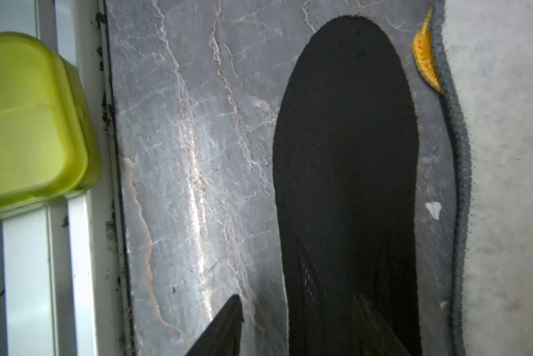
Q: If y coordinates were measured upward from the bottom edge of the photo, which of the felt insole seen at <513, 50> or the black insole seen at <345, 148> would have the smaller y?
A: the black insole
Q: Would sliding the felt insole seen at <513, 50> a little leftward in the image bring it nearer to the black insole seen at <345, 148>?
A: yes
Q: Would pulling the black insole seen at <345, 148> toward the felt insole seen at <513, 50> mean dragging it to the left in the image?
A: no
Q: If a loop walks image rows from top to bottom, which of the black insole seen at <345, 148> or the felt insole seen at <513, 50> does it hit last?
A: the black insole
